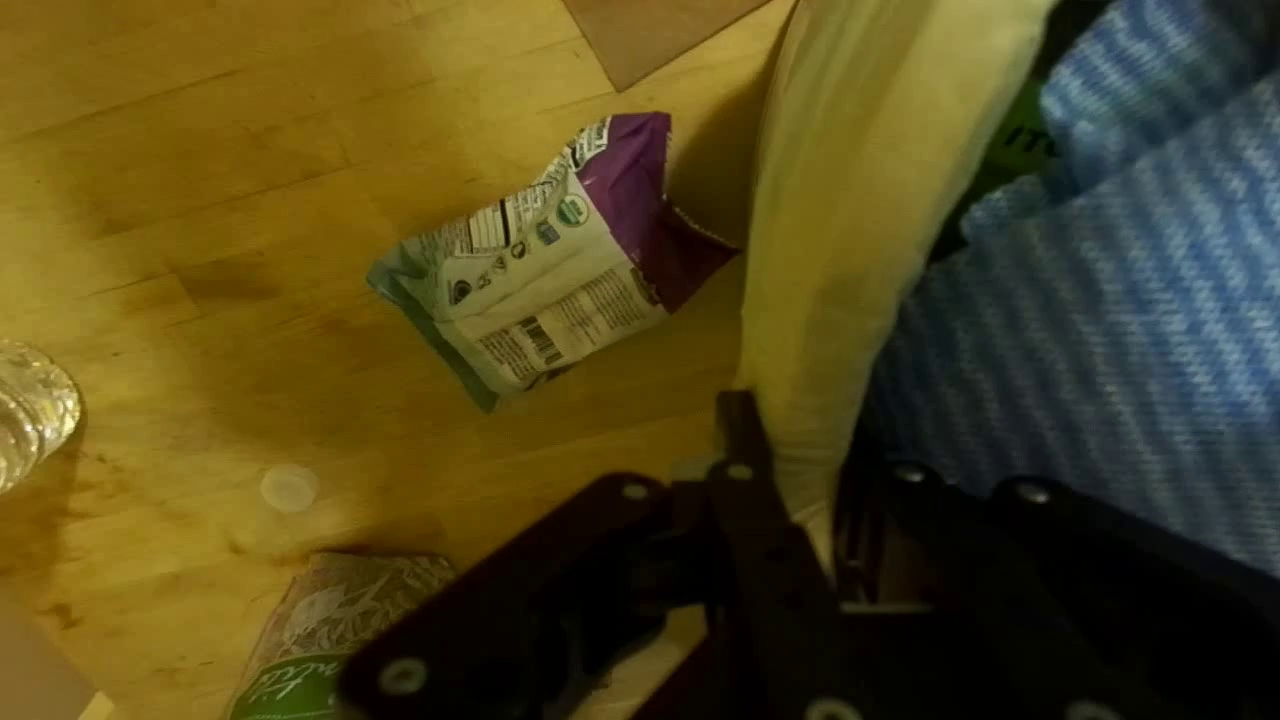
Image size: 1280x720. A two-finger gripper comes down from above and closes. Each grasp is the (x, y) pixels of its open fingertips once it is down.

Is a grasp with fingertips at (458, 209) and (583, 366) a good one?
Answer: Yes

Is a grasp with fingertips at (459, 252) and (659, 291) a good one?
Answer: No

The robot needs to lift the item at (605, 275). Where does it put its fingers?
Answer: [[501, 186], [614, 348]]

